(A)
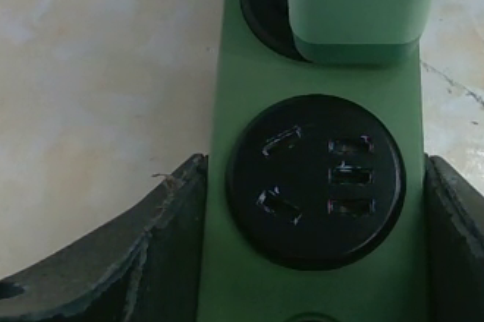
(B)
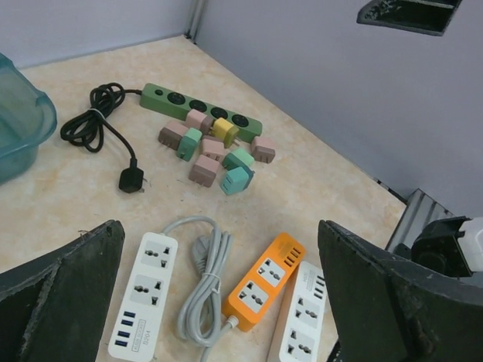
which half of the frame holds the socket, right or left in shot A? right
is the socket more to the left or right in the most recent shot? left
